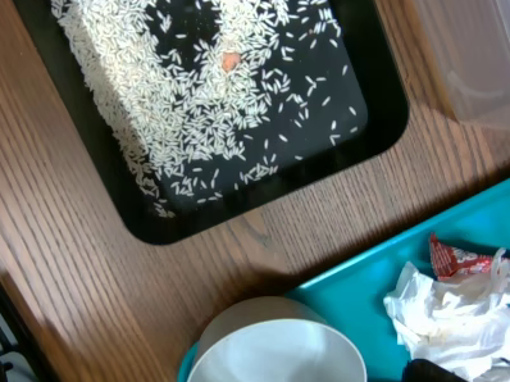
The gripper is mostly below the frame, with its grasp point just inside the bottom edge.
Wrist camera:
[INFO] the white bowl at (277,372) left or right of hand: right
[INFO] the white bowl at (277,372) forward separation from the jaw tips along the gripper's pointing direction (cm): 17.0
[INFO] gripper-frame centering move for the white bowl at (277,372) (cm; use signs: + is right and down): (5.8, 17.0)
